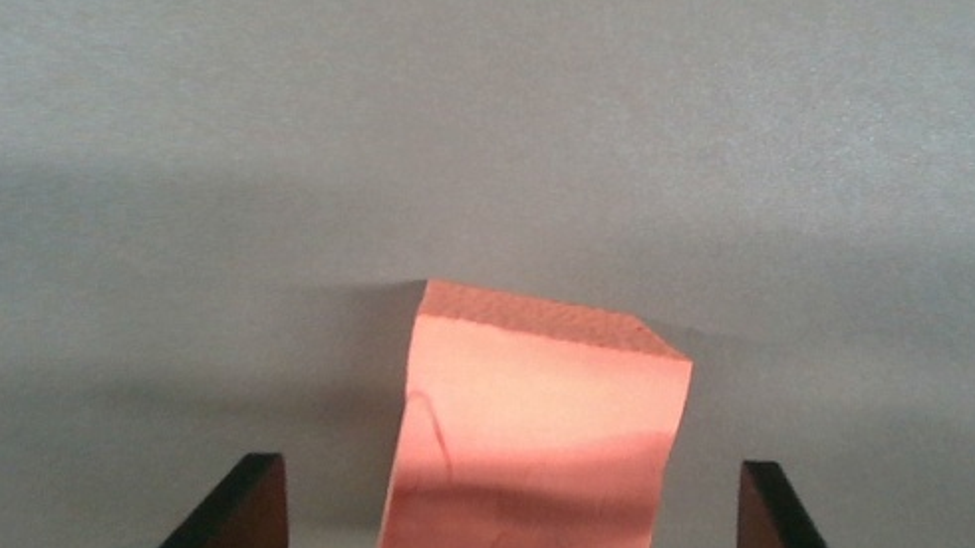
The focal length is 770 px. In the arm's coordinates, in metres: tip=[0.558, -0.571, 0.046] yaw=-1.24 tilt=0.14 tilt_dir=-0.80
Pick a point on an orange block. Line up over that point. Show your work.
Orange block: pixel (527, 495)
Where the gripper would land: (514, 503)
Offset right in the picture ≈ 0.002 m
Offset up in the picture ≈ 0.006 m
Picture right, in the arm's axes = (cos(yaw), sin(yaw)) = (cos(-1.24), sin(-1.24)) = (0.325, -0.946)
Picture up, in the arm's axes = (-sin(yaw), cos(yaw)) = (0.946, 0.325)
Move = offset right × picture right + offset up × picture up = 0.002 × (0.325, -0.946) + 0.006 × (0.946, 0.325) = (0.006, 0.000) m
New position = tip + move = (0.558, -0.571) + (0.006, 0.000) = (0.564, -0.571) m
Distance to move = √(0.006² + 0.000²) = 0.006 m
Lined up before the move (within 0.02 m)? 0.006 < 0.02, so yes
